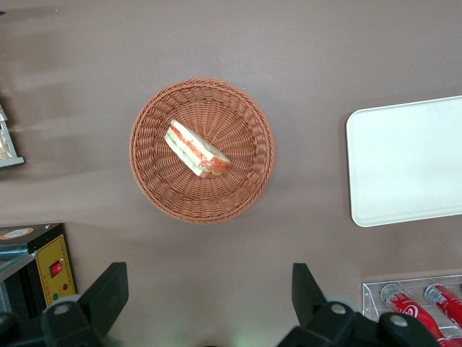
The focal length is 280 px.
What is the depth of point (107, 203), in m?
0.639
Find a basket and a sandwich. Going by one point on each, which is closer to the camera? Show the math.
Basket: pixel (156, 194), depth ~ 59.2 cm
Sandwich: pixel (197, 150), depth ~ 50.6 cm
Compare the depths: 50.6 < 59.2
Answer: sandwich
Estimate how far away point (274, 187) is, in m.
0.633
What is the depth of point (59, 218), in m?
0.645
